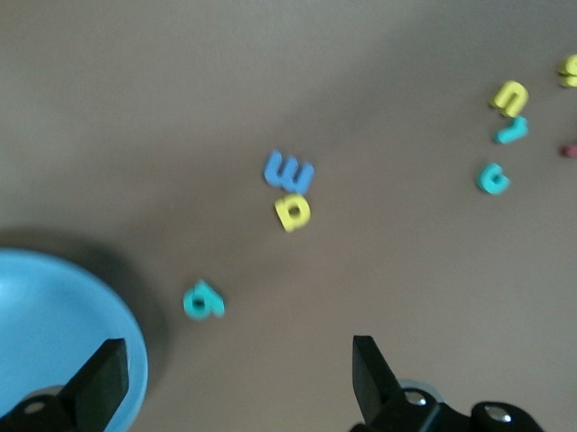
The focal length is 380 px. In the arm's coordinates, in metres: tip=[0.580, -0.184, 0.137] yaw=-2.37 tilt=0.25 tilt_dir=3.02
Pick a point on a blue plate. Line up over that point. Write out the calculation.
Blue plate: at (16, 323)
Spot straight below the gripper: (222, 227)
Error right in the picture ≈ -0.163 m
Error up in the picture ≈ -0.063 m
Picture right, in the arm's axes = (cos(yaw), sin(yaw)) = (cos(-2.37), sin(-2.37)) = (-0.717, -0.697)
Picture up, in the arm's axes = (-sin(yaw), cos(yaw)) = (0.697, -0.717)
Move = error right * picture right + error up * picture up = -0.163 * (-0.717, -0.697) + (-0.063) * (0.697, -0.717) = (0.073, 0.159) m
New position = tip + move = (0.580, -0.184) + (0.073, 0.159) = (0.653, -0.025) m
Length of the move = sqrt(0.073^2 + 0.159^2) = 0.175 m
Lined up before moving (within 0.02 m)? 0.175 >= 0.02, so no
